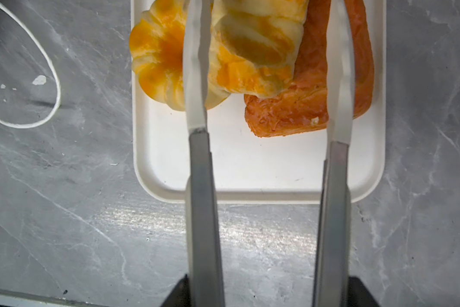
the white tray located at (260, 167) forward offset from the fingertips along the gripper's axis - 15.9 cm
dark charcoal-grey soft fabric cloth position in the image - not in the image
